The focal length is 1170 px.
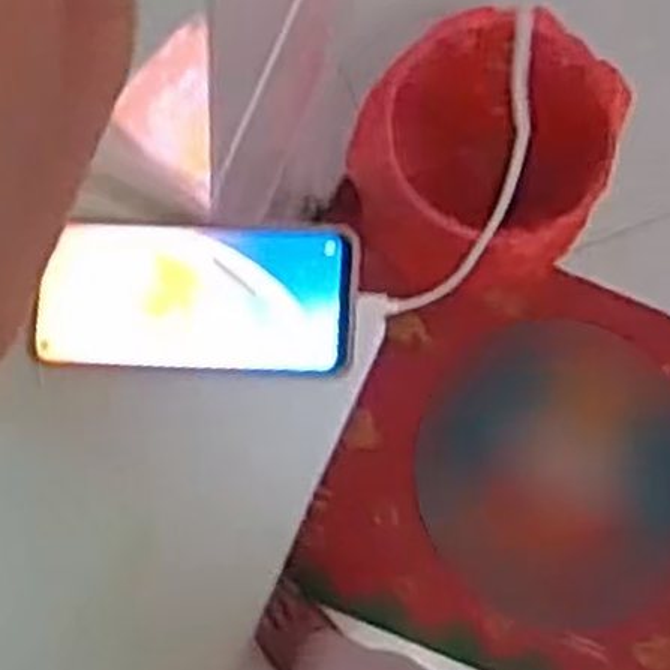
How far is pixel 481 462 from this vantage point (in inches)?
56.75

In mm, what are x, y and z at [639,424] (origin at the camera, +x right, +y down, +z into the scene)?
(359, 110, 1418)

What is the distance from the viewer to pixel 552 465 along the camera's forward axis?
56.47 inches

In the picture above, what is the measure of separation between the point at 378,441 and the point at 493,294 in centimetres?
22.0

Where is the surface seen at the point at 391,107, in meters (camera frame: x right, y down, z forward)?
(0.053, -0.217, 1.171)

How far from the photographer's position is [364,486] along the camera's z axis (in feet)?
4.517

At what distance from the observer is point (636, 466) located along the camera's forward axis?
141.4 centimetres

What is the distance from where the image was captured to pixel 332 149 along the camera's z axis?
53.04 inches

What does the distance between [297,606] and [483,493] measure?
0.286 m

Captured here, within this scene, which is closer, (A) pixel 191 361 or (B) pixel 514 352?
(A) pixel 191 361

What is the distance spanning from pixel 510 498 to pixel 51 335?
0.952 m

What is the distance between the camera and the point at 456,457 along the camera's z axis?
4.707 ft

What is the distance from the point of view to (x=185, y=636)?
0.568 metres

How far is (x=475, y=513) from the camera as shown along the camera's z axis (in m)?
1.436

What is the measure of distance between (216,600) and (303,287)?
162mm

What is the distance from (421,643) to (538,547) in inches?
7.62

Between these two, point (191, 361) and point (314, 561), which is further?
point (314, 561)

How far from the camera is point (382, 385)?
1.383 metres

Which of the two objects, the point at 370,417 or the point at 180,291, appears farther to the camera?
the point at 370,417

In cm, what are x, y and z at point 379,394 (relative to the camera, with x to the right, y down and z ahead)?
(5.2, 7.2, 138.1)

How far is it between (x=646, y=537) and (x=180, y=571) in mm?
955
